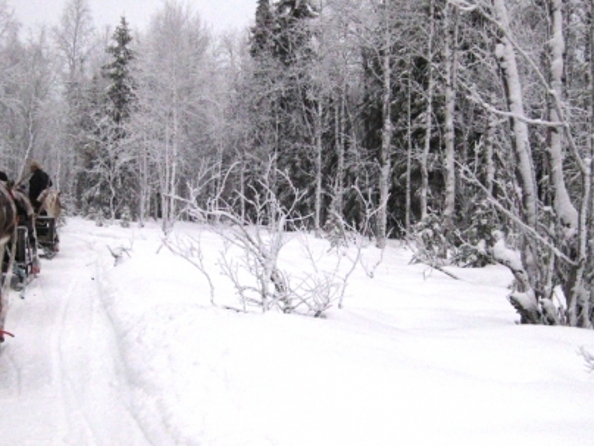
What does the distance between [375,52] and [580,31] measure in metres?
13.4

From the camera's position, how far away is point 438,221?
15.9 meters

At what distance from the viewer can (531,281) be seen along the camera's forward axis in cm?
620

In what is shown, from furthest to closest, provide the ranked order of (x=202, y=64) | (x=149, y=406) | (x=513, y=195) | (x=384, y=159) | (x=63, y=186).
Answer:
(x=63, y=186)
(x=202, y=64)
(x=384, y=159)
(x=513, y=195)
(x=149, y=406)

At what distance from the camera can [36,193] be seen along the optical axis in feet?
42.5

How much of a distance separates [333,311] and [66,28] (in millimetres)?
39843

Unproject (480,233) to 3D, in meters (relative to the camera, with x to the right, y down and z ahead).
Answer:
(5.08, 0.30, 15.35)

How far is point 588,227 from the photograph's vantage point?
582cm

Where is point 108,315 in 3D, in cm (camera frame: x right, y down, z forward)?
(-269, 132, 740)

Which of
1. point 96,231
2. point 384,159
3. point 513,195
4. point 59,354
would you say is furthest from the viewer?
point 96,231

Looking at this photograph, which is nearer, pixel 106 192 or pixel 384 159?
pixel 384 159

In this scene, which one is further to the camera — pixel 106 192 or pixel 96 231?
pixel 106 192

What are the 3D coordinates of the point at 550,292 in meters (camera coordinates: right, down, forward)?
(2.78, 0.77, 6.08)

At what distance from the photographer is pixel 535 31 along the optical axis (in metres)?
7.99

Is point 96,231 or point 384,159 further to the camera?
point 96,231

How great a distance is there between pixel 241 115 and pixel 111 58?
701 inches

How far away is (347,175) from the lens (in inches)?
1144

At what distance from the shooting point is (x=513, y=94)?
607 centimetres

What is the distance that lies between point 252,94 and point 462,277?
21.0m

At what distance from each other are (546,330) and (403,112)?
72.6ft

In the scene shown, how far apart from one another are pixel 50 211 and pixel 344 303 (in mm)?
9248

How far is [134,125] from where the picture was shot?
30111 millimetres

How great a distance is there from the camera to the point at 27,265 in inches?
377
